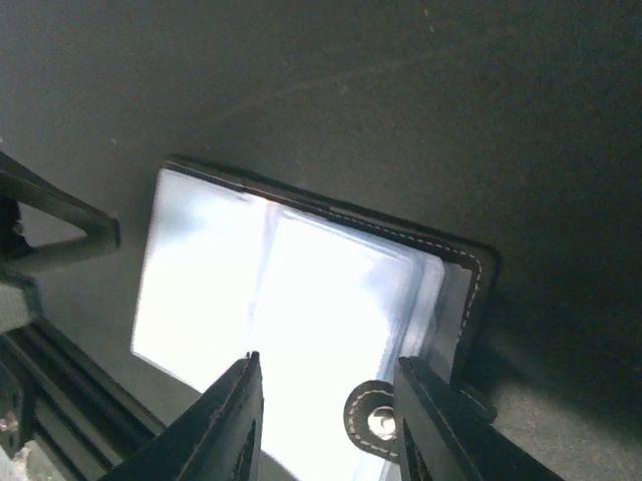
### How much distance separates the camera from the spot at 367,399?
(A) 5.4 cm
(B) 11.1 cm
B

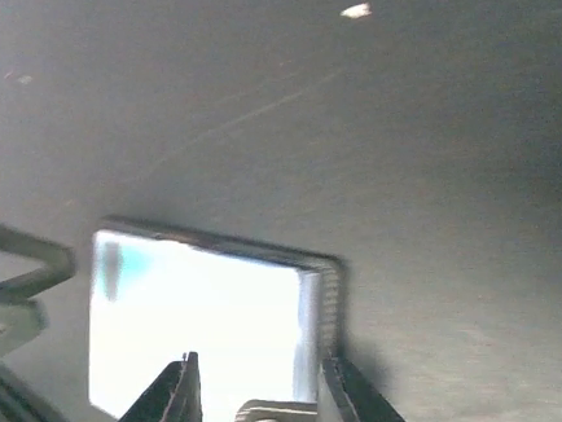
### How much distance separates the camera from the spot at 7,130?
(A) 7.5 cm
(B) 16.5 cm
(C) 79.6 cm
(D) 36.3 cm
D

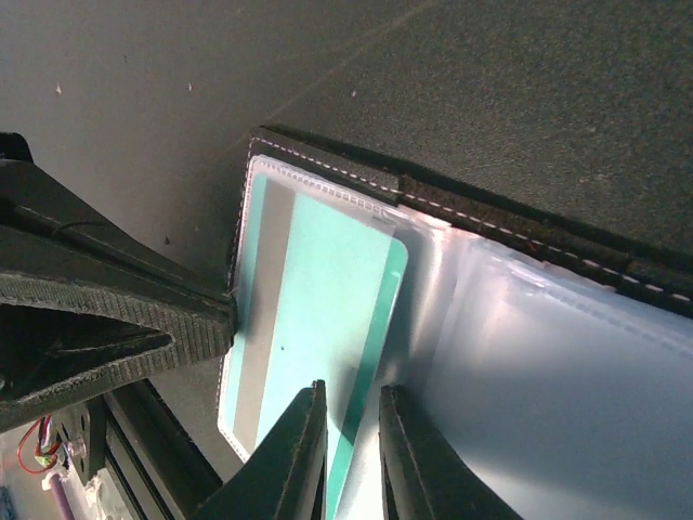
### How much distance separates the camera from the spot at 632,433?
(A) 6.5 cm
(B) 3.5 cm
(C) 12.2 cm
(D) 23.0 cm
A

